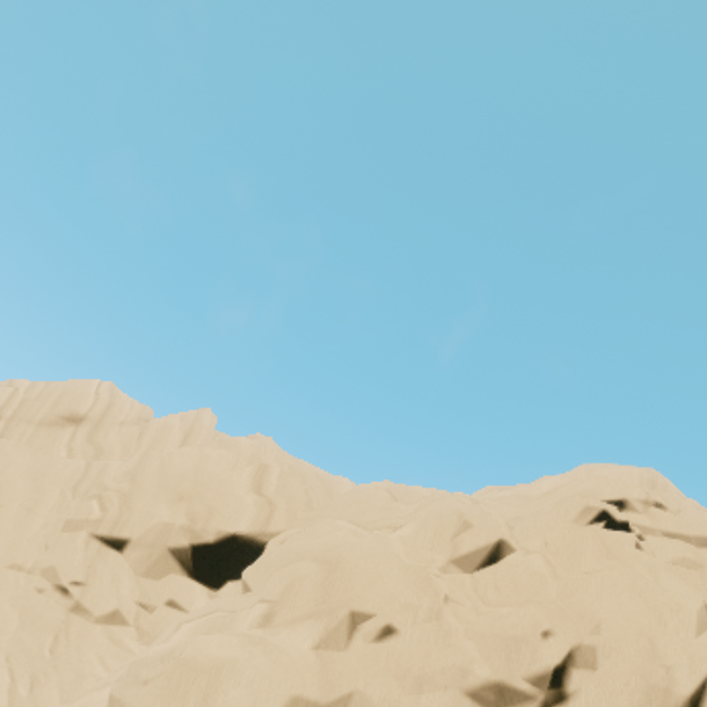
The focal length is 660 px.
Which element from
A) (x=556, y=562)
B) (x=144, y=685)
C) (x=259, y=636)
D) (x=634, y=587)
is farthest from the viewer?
(x=556, y=562)

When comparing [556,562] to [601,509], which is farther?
[601,509]

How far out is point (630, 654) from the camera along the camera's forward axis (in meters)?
11.8

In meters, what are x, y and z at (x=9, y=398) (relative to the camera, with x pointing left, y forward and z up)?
(14.87, 27.85, -2.09)

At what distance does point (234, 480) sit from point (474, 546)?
9.12 metres

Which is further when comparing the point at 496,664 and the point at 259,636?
the point at 259,636

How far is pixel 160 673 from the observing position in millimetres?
11121

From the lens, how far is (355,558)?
13.6 meters

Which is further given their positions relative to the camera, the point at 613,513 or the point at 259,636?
the point at 613,513

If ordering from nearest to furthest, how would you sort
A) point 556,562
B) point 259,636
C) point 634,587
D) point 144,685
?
point 144,685 → point 259,636 → point 634,587 → point 556,562

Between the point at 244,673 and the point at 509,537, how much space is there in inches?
283

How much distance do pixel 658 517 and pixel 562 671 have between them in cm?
723

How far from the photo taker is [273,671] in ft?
36.3

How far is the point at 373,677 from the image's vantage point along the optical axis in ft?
36.2

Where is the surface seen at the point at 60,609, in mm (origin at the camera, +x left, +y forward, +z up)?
(7886, 16483, -6911)

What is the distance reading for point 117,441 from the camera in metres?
27.7

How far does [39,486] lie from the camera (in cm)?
2099

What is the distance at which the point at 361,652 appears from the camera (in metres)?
11.6

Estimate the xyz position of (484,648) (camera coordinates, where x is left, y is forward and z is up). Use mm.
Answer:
(-2444, 11551, -5520)

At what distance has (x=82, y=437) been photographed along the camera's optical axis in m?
27.8

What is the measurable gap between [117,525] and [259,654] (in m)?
9.45

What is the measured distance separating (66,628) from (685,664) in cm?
1437

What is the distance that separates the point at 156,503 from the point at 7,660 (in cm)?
653
